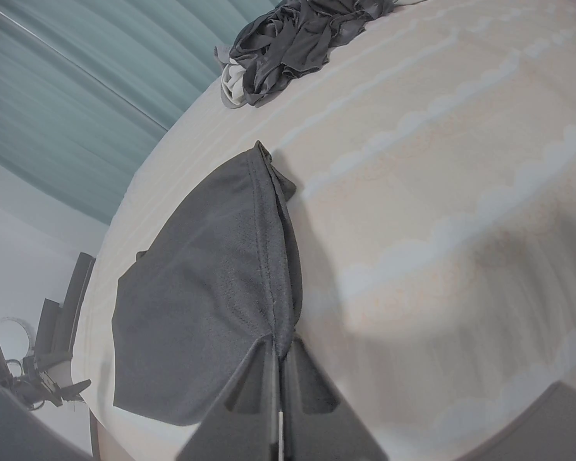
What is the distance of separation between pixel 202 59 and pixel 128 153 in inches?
41.53

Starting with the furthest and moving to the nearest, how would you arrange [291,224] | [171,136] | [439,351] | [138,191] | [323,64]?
[171,136], [138,191], [323,64], [291,224], [439,351]

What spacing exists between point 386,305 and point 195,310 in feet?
0.421

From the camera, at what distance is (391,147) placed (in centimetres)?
12.0

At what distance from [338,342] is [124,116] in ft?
6.415

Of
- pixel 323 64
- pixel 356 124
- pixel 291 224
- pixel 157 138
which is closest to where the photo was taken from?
pixel 291 224

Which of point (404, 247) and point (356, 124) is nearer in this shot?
point (404, 247)

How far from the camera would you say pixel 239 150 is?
24.6 cm

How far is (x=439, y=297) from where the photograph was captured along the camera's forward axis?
0.074m

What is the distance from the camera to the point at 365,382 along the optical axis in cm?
7.4

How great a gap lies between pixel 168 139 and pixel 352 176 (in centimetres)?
103.9

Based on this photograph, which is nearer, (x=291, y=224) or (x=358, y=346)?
(x=358, y=346)

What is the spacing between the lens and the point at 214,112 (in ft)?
1.515

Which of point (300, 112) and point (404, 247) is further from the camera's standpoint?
point (300, 112)

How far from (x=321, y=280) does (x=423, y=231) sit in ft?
0.193

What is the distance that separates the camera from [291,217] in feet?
0.472

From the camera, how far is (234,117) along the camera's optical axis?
1.084ft

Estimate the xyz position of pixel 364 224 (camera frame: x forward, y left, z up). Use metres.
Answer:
(0.110, -0.043, 0.003)

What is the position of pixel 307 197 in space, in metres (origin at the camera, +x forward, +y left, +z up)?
(0.143, -0.014, 0.024)

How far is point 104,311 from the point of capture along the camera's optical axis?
371 millimetres

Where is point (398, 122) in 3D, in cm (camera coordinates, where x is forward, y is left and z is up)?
(12.4, -7.9, 7.6)

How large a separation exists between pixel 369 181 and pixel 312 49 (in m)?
0.266

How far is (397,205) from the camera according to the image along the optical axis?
103 mm
